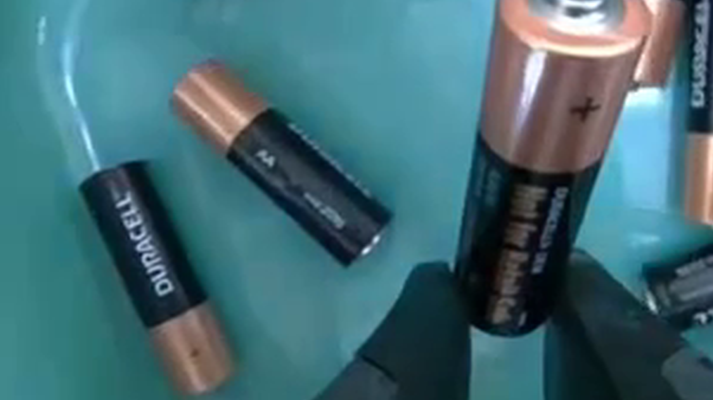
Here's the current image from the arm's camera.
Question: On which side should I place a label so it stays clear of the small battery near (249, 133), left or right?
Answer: right

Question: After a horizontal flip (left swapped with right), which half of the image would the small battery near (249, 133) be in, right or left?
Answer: right

